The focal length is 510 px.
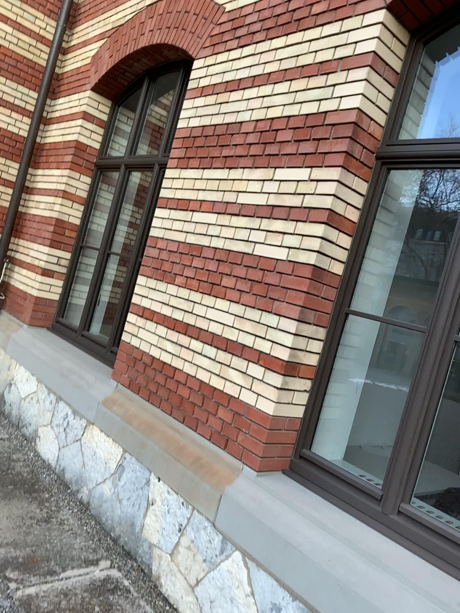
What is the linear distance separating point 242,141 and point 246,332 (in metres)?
1.17

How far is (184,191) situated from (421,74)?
1.58 metres

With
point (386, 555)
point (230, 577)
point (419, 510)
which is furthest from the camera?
point (230, 577)

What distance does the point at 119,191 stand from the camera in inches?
178

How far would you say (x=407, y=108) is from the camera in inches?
118

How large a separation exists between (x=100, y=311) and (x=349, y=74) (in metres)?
2.89

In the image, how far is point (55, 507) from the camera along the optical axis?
129 inches

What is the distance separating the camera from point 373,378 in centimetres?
441

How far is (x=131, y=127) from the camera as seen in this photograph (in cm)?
462

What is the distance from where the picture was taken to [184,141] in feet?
11.4

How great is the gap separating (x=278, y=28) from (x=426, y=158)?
1216mm

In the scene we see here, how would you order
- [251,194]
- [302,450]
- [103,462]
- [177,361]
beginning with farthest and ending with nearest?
[103,462], [177,361], [251,194], [302,450]

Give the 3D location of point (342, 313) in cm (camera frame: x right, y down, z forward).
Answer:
(58, 7, 260)

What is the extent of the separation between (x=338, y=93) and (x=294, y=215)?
2.13 ft

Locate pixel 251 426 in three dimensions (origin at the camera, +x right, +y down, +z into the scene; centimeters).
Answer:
(11, 64, 259)

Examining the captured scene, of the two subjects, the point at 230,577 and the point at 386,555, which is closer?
the point at 386,555

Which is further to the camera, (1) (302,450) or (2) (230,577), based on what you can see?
(1) (302,450)

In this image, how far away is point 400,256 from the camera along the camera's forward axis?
14.4ft

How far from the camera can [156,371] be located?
10.7 feet

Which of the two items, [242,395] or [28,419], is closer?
[242,395]

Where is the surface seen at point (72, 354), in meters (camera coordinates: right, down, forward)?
(-1.31, 0.46, 4.25)

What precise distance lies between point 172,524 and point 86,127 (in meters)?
3.82

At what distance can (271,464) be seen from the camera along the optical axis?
99.1 inches
